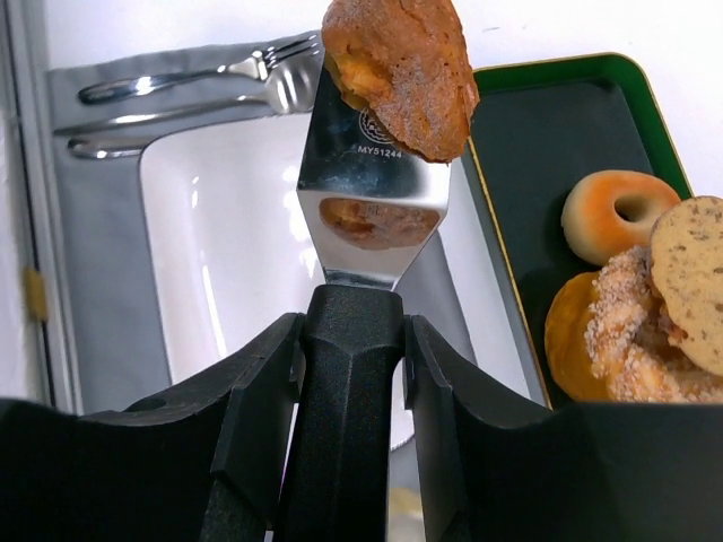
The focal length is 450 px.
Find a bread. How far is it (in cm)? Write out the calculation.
Location: (398, 51)
Edges: (336, 81), (473, 81)
Size in the image = 473 - 336 = 137 px
Physical size ~ 5.6 cm
Depth = focal length * physical size / size in the image = 450 * 5.6 / 137 = 18.4 cm
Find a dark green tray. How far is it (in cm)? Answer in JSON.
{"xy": [556, 121], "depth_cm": 39.0}
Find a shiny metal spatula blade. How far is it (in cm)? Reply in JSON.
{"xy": [373, 200], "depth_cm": 16.6}
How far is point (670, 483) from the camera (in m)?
0.031
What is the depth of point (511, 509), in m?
0.047
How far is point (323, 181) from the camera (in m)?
0.168
